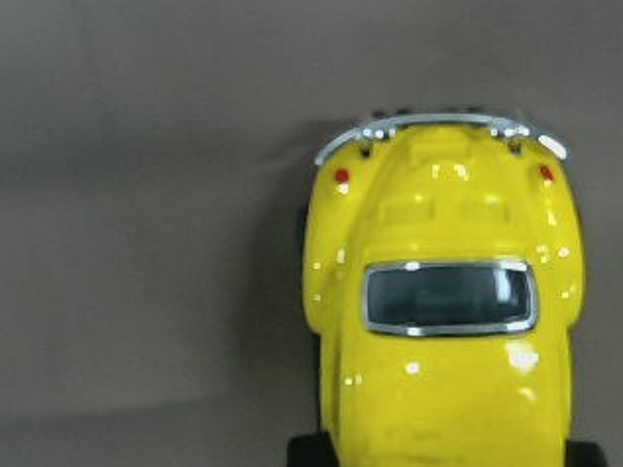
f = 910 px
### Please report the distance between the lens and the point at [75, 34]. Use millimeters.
155 millimeters from the camera.

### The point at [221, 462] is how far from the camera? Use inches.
Somewhere near 7.3 inches.

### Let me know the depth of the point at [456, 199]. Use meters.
Somewhere near 0.145 meters.

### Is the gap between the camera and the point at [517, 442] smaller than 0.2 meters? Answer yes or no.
yes

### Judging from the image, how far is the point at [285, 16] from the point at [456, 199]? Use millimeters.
Somewhere around 42 millimeters.

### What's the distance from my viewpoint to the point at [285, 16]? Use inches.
Depth: 5.9 inches.

